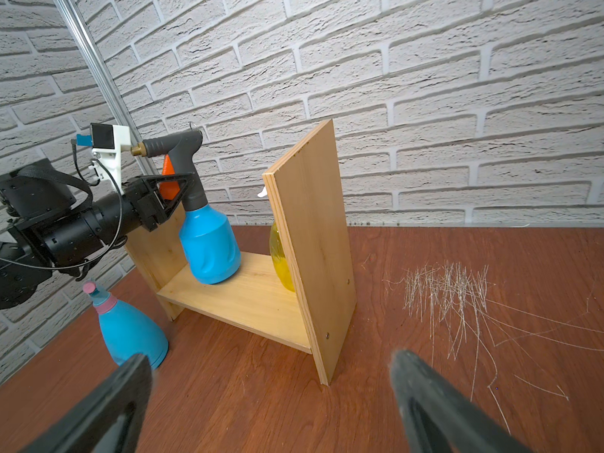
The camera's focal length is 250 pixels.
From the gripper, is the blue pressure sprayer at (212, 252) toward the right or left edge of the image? left
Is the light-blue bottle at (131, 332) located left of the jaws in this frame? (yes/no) Yes.
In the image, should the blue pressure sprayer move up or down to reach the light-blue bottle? down
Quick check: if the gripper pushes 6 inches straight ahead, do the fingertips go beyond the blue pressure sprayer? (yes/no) No.
